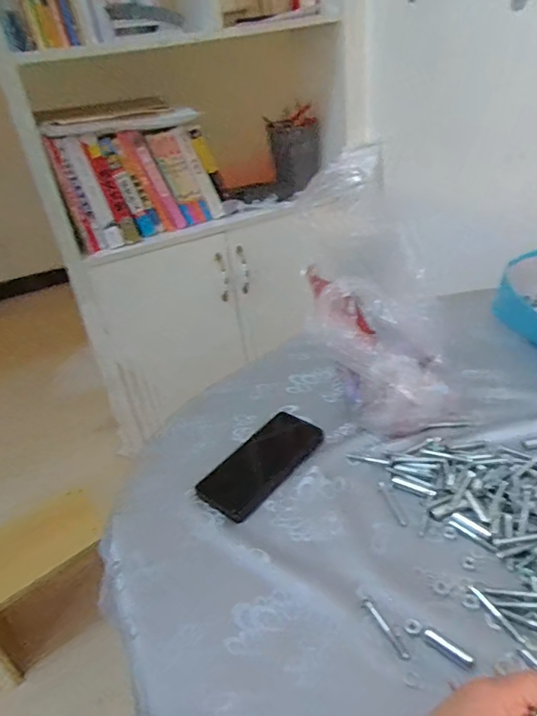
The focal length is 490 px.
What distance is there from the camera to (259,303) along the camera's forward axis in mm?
1547

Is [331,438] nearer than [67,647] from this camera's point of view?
Yes

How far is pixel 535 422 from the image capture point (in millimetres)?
621

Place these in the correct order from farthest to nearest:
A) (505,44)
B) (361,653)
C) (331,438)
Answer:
(505,44) → (331,438) → (361,653)

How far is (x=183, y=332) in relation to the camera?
1.50 metres

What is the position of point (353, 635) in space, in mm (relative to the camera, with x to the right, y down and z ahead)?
(73, 238, 421)

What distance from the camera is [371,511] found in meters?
0.53

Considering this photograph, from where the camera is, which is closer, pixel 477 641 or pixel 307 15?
pixel 477 641

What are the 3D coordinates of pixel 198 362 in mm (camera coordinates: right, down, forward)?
(-234, 14, 1630)

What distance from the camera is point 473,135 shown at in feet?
3.49

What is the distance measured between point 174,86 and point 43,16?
0.27 meters

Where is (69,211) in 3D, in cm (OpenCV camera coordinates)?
(-44.7, -32.9, 110.2)

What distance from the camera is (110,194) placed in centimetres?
116.1

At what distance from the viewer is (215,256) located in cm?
130.9

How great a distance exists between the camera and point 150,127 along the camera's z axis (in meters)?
1.14

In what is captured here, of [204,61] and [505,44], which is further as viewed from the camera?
[204,61]

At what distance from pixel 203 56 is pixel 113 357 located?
35.75 inches

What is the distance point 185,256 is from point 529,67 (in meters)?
0.84

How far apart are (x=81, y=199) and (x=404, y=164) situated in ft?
2.63

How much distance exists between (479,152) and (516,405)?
2.181 feet

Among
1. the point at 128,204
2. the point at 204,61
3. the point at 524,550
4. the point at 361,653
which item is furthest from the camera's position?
the point at 128,204

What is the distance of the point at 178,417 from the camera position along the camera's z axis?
0.69 m

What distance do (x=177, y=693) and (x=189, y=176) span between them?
1.16 meters
